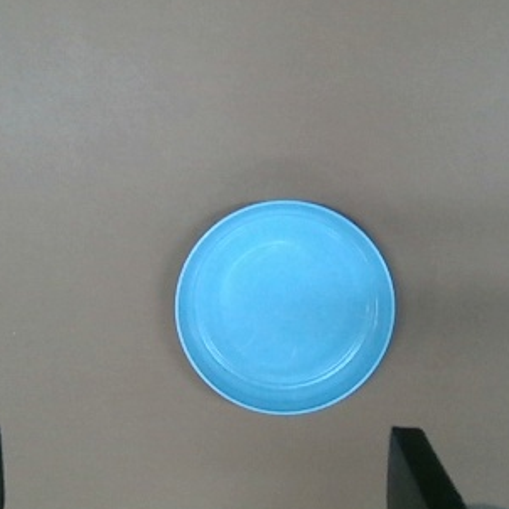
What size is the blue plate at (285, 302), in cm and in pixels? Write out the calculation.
Actual size ~ 19.9 cm
Opposite edges: (176, 307), (393, 307)
Apparent size = 393 - 176 = 217 px
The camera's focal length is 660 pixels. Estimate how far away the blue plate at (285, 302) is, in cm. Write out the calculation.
Depth = focal length * actual size / apparent size = 660 * 19.9 / 217 = 60.5 cm
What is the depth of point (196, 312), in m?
0.61
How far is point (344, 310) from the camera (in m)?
0.61
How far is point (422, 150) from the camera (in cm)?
60.3
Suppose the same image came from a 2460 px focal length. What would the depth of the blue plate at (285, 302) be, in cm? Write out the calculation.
Depth = focal length * actual size / apparent size = 2460 * 19.9 / 217 = 225.6 cm
